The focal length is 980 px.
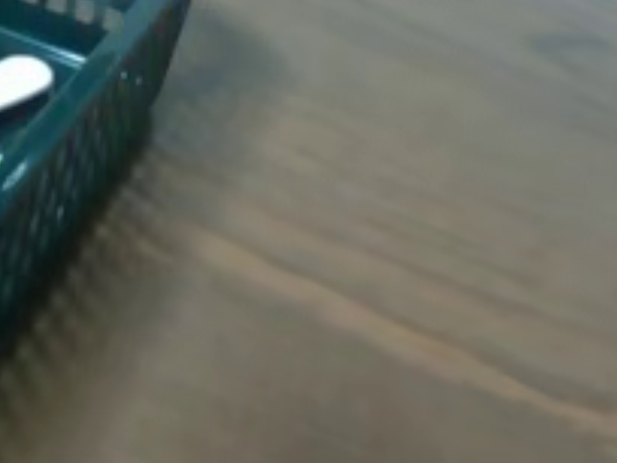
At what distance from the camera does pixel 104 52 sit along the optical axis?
260 mm

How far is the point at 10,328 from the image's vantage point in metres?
0.29

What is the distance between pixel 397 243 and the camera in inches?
14.79

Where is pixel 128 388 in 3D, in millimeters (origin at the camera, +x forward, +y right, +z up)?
(287, -54, -47)

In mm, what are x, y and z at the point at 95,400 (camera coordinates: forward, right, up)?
(280, -63, -50)

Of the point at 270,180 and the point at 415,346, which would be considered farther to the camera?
the point at 270,180

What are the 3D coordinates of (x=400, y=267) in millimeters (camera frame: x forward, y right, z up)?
(365, 32, -14)

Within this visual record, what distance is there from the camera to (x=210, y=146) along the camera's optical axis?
389 millimetres

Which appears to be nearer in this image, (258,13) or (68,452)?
(68,452)

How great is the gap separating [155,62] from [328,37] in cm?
15.5

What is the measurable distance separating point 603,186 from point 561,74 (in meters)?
0.09

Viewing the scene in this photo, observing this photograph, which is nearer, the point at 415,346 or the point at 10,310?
the point at 10,310

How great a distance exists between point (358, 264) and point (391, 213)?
0.04 meters

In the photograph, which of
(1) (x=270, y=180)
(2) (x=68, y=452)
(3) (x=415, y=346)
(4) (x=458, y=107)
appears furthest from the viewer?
(4) (x=458, y=107)

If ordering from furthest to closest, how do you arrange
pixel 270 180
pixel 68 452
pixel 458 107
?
1. pixel 458 107
2. pixel 270 180
3. pixel 68 452

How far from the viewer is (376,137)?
0.42m

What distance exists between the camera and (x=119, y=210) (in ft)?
1.13

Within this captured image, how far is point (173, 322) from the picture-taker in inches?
12.29

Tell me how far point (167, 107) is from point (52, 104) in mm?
158

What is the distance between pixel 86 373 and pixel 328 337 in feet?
0.27

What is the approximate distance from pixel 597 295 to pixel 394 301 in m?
0.08

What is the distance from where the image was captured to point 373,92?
0.45 m

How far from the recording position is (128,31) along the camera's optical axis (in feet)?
0.88
